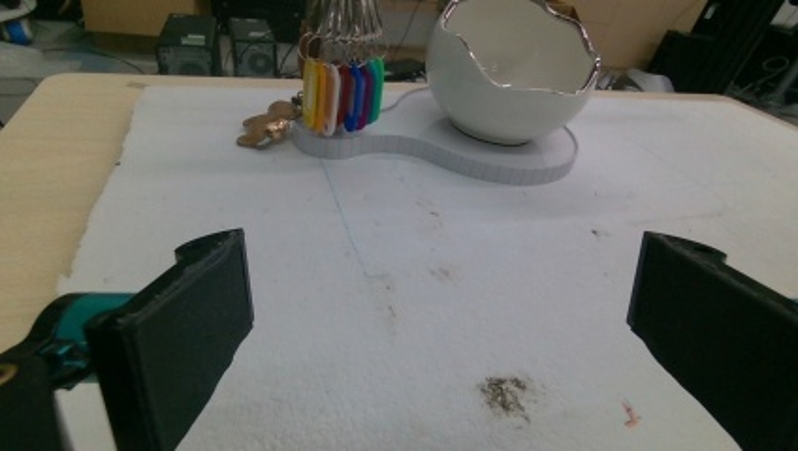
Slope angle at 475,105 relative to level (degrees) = 72
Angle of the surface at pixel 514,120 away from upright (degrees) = 23
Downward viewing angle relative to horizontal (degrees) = 38
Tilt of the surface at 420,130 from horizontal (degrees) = 1
